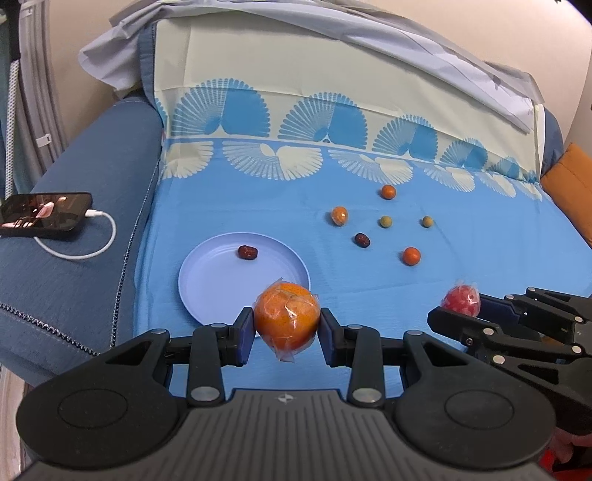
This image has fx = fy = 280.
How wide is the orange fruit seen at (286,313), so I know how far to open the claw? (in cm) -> It measures about 3.4 cm.
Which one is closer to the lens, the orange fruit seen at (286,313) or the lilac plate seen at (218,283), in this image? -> That's the orange fruit.
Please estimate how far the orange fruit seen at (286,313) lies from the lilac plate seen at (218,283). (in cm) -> I get 31.4 cm.
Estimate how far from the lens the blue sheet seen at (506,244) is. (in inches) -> 24.1 in.
